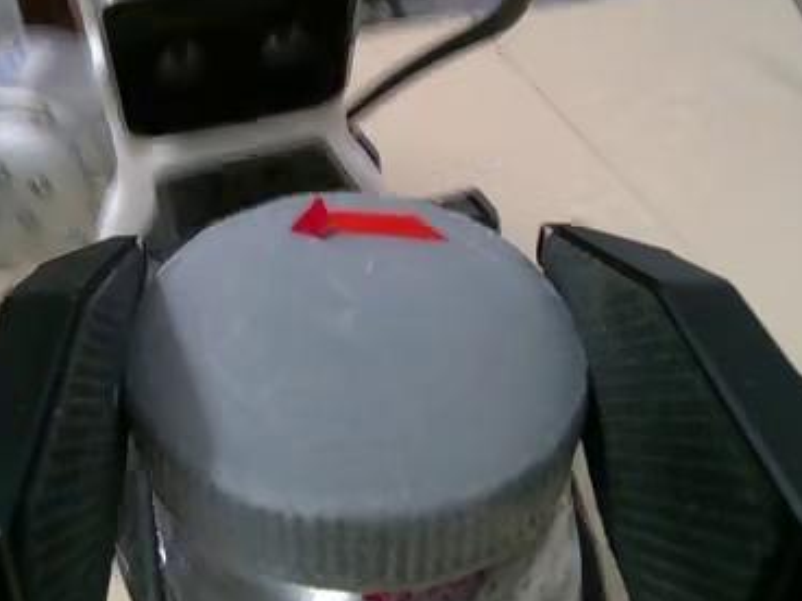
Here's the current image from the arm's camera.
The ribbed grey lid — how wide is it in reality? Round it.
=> 4cm
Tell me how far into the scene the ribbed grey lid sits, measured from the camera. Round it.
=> 8cm
